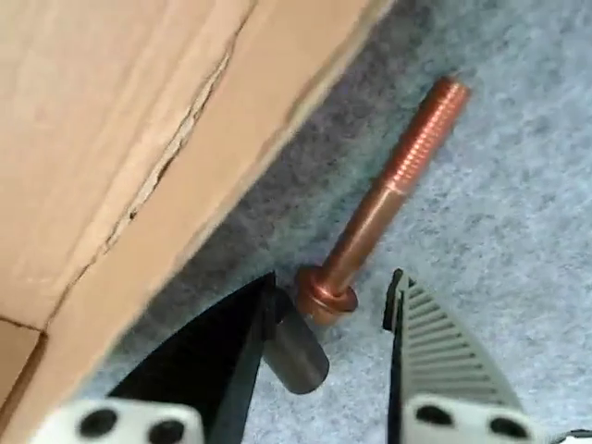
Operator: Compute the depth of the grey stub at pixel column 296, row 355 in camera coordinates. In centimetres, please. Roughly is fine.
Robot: 13 centimetres.
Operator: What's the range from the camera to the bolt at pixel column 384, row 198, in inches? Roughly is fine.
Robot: 4 inches.
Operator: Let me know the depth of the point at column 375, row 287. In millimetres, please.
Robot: 136 millimetres.
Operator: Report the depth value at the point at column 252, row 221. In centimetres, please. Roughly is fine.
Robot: 11 centimetres.
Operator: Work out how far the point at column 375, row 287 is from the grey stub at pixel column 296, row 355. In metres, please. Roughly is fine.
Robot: 0.03 metres.
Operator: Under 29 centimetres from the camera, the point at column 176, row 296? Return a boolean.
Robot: True
